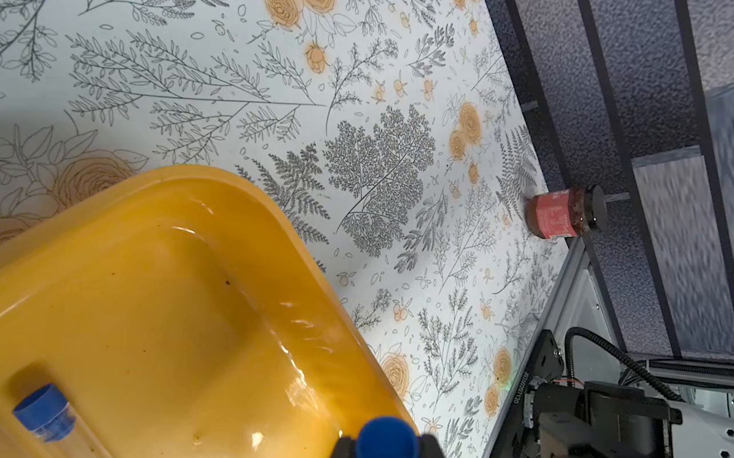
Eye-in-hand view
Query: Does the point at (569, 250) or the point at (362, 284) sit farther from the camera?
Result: The point at (569, 250)
